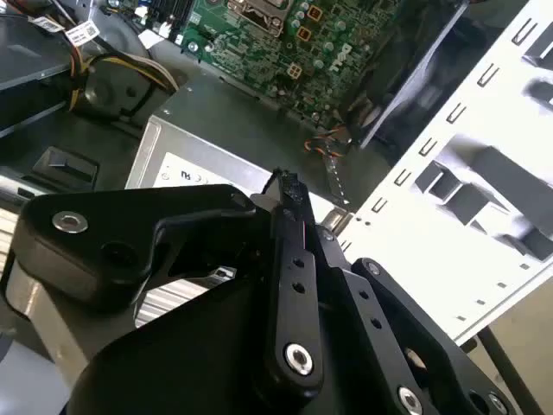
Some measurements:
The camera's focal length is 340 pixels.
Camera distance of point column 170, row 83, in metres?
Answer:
Point column 170, row 83 sits about 0.320 m away.
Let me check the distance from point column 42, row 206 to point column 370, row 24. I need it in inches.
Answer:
Straight line: 12.3 in.
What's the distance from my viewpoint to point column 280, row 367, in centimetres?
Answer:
5.9 cm.
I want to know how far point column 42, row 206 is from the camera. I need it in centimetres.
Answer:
Point column 42, row 206 sits about 7.1 cm away.
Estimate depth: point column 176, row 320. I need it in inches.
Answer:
The depth is 2.7 in.
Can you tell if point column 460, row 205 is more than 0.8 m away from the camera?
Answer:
nope
